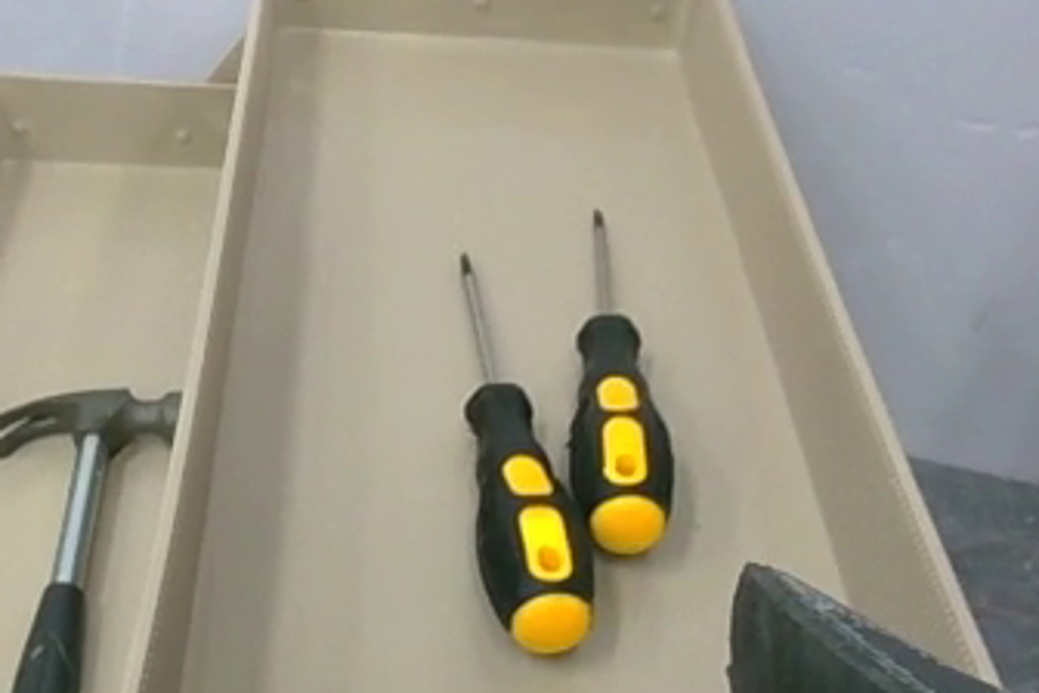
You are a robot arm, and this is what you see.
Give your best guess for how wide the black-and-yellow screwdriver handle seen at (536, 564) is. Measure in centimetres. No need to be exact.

2

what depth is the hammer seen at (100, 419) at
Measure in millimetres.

435

